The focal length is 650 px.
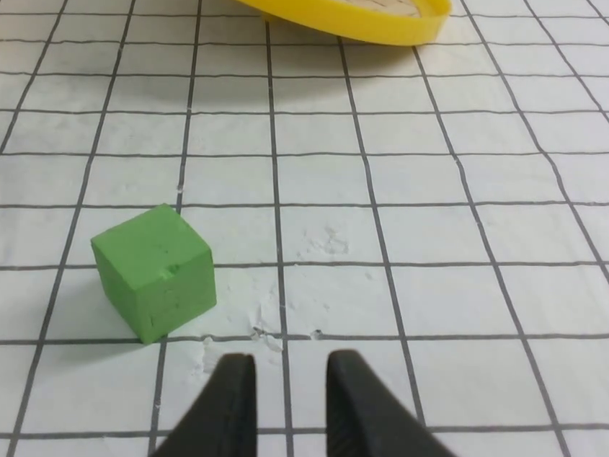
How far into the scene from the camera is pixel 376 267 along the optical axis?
0.292m

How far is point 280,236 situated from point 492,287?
0.095 meters

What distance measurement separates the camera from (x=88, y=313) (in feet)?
0.866

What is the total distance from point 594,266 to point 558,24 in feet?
0.776

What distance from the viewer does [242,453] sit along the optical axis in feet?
0.289

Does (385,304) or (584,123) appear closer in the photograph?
(385,304)

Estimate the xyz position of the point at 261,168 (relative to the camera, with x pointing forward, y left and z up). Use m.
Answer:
(0.338, 0.022, 0.031)

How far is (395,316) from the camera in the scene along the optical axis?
0.271m

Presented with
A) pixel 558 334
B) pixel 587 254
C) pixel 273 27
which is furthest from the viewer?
pixel 273 27

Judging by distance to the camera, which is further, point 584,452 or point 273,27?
point 273,27

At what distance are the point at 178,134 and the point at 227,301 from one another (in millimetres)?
123

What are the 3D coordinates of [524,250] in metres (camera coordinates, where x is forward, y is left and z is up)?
(0.305, -0.099, -0.010)

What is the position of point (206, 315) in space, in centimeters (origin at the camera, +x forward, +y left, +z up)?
(26.7, 4.0, -3.6)

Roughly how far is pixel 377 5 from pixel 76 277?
0.284 m

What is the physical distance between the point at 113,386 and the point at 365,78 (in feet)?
0.820

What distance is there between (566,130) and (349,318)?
18.9 centimetres

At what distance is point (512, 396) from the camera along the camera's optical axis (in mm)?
248

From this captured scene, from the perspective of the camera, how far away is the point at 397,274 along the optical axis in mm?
289

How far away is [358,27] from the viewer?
362 millimetres

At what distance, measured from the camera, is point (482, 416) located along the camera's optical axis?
0.241m

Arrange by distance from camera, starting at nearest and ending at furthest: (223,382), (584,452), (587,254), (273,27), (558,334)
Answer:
(223,382) → (584,452) → (558,334) → (587,254) → (273,27)

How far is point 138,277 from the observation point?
0.764ft

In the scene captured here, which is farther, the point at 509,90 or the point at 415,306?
the point at 509,90
